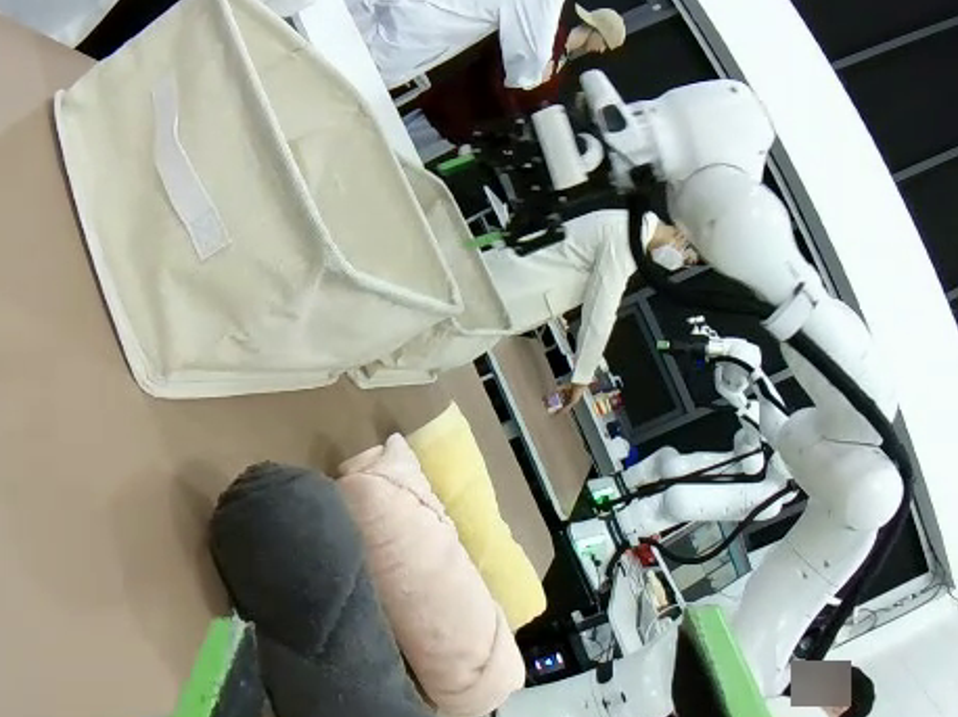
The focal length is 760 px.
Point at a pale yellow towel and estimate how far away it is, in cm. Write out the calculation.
Pixel: (446, 450)
Opposite edges: (432, 420), (530, 617)
Size in the image = sqrt((530 - 432)^2 + (617 - 420)^2) = 220 px
Actual size: about 20.4 cm
Distance = focal length * actual size / size in the image = 760 * 20.4 / 220 = 70.5 cm
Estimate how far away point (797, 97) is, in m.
3.615
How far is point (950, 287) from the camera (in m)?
3.614
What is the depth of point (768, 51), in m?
3.602
